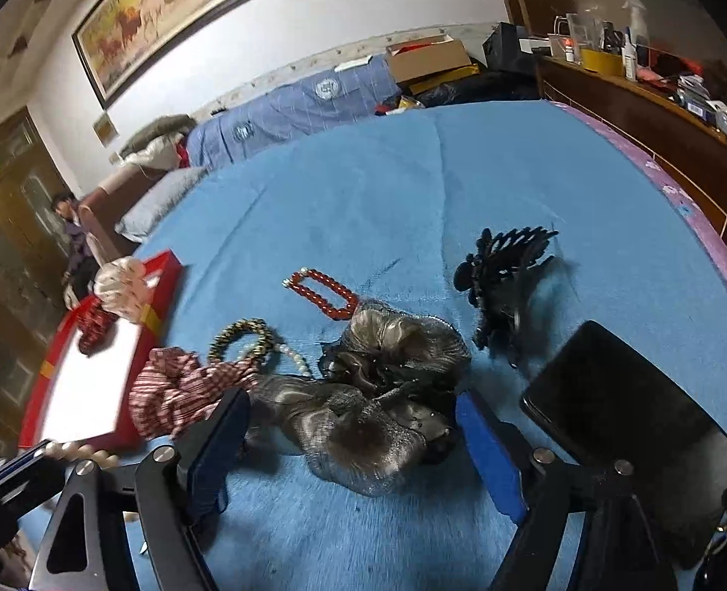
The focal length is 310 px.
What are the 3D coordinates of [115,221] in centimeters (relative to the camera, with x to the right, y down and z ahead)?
(-147.3, -46.4, 135.9)

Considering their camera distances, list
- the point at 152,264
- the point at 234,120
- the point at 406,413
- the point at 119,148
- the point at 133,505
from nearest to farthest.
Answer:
the point at 133,505
the point at 406,413
the point at 152,264
the point at 234,120
the point at 119,148

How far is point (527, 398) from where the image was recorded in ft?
0.453

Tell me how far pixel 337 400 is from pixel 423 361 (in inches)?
1.68

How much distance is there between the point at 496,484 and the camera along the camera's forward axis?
0.070 m

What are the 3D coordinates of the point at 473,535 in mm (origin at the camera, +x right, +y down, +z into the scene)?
(54, 112, 105)

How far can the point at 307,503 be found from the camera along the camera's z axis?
0.137 meters

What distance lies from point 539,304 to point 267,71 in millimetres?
2079

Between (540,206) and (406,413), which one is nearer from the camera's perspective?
(406,413)

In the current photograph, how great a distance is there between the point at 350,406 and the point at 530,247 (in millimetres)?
150

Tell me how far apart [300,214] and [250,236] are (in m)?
0.069

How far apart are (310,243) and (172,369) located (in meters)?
0.185

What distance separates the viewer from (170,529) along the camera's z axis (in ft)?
0.128

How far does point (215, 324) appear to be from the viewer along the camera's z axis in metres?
0.262

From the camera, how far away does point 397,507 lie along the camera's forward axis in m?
0.126

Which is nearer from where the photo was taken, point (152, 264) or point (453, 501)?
point (453, 501)

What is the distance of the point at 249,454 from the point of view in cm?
16.5

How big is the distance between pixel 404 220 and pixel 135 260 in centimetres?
33.9

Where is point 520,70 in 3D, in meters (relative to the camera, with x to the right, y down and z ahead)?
(0.680, -0.971, 0.925)

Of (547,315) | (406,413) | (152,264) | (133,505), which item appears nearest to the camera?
(133,505)

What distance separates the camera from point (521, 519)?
5.2 cm

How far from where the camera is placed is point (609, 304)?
0.539 ft
